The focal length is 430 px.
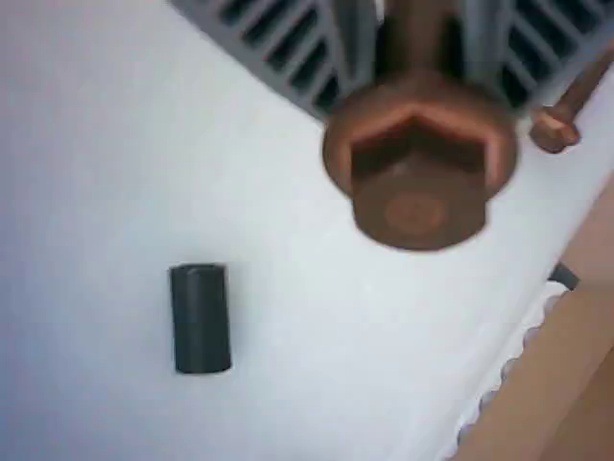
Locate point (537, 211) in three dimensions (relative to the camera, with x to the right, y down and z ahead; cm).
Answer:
(14.7, -1.2, 27.8)

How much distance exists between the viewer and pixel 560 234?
0.886 ft

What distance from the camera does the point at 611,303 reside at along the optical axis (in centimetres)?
24.8

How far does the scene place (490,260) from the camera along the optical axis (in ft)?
0.938

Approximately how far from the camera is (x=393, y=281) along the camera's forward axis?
29.8 cm

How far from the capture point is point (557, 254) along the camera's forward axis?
0.269 meters

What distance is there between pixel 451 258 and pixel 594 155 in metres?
0.106

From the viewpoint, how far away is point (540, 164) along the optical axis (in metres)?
0.279

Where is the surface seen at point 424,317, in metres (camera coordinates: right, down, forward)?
(0.080, 0.059, 0.295)

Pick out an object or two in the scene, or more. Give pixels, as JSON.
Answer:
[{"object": "bolt", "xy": [416, 173]}]

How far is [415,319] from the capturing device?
29.6cm

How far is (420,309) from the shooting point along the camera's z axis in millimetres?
296
